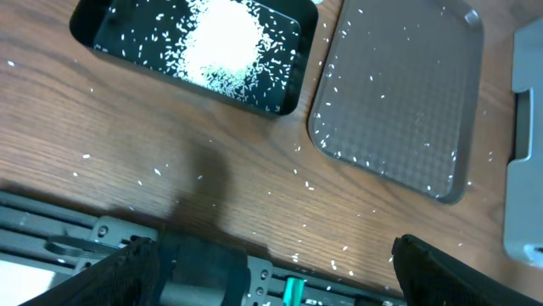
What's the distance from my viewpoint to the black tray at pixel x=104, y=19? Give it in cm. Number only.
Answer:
33.7
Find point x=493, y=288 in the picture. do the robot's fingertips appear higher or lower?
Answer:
higher
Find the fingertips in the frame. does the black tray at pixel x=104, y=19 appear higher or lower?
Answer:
higher
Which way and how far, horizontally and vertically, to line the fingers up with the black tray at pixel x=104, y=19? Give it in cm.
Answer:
left 20.9 / up 7.2
